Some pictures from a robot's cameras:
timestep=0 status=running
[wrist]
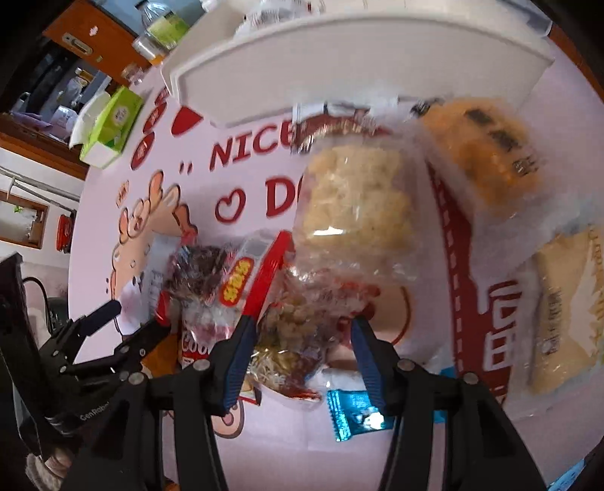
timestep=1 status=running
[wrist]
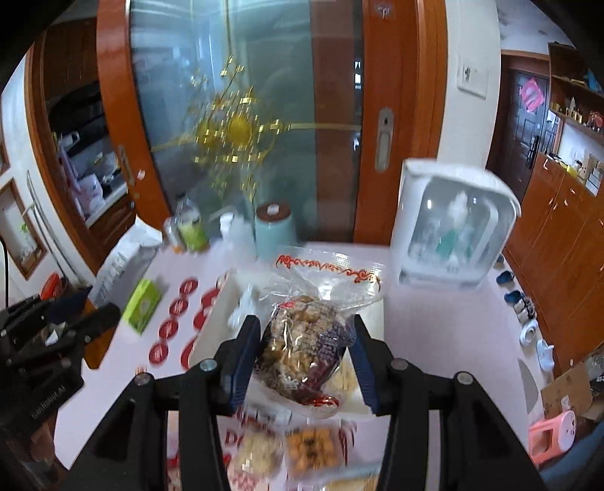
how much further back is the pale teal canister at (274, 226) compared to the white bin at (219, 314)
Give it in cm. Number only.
11.1
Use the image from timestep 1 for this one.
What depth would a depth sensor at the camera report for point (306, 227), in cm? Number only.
69.9
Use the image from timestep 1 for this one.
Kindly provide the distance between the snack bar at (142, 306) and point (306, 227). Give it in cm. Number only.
51.6
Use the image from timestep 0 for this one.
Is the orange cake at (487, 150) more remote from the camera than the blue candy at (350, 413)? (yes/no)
no
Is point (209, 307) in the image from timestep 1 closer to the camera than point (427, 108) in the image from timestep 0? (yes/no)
no
